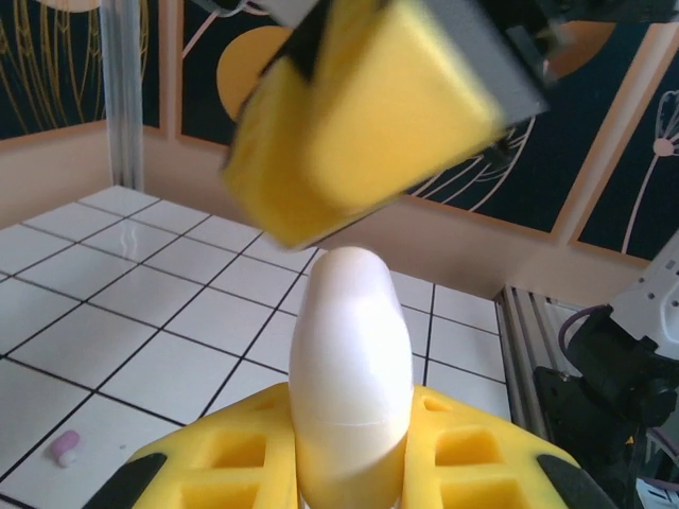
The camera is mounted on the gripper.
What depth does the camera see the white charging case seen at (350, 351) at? About 65 millimetres.
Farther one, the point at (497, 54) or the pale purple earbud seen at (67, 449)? The pale purple earbud seen at (67, 449).
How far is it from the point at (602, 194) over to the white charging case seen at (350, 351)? About 702 millimetres.
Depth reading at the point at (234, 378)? About 431 millimetres.
